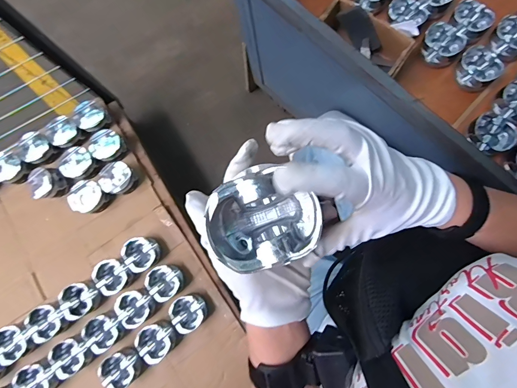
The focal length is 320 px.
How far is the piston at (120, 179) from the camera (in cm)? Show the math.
Endpoints: (97, 177), (138, 177)
True size ≈ 11.7 cm
Size in pixels = 138 − 97 = 41 px
Depth = focal length × true size / size in pixels = 320 × 11.7 / 41 = 91.3 cm
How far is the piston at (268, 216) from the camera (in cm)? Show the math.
Endpoints: (205, 219), (323, 219)
True size ≈ 9.4 cm
Size in pixels = 323 − 205 = 118 px
Depth = focal length × true size / size in pixels = 320 × 9.4 / 118 = 25.5 cm
